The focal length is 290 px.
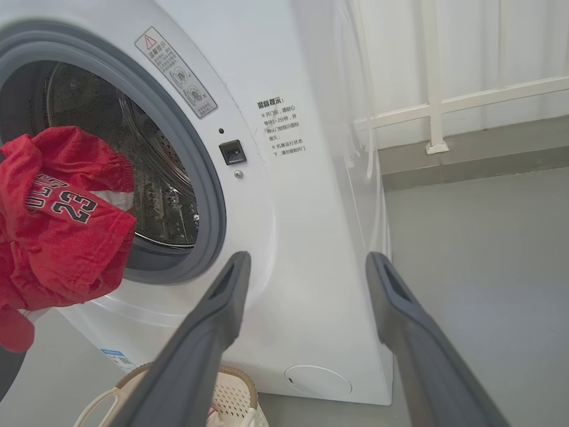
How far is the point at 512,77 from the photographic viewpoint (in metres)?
0.717

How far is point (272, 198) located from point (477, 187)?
73.1 cm

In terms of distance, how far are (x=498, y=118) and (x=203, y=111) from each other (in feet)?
3.017

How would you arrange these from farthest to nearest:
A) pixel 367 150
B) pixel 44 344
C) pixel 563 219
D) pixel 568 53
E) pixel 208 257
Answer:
1. pixel 44 344
2. pixel 568 53
3. pixel 563 219
4. pixel 367 150
5. pixel 208 257

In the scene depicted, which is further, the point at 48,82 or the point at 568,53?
the point at 568,53

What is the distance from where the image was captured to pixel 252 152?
25.0 centimetres

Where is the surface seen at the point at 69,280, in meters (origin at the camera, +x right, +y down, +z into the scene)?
(-0.188, 0.058, 0.260)

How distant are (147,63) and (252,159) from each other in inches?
4.41

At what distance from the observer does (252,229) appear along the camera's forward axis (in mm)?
298

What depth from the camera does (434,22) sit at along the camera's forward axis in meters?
0.676

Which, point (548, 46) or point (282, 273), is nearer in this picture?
point (282, 273)

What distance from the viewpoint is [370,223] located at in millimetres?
365

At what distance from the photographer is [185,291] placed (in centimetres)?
39.8

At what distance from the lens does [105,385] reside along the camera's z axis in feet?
2.051

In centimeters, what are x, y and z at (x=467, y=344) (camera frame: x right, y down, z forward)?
(29.8, 21.3, 45.5)

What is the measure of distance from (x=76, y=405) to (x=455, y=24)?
3.997 feet

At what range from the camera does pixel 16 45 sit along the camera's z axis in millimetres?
260

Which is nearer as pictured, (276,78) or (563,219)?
(276,78)

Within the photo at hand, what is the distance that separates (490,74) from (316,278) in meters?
0.796

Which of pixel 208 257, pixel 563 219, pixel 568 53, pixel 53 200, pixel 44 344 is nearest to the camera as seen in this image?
pixel 53 200

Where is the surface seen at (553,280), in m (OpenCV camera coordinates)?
(0.480, 0.120, 0.485)

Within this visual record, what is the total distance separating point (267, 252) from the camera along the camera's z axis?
300 millimetres

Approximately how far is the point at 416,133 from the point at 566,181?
1.273 ft
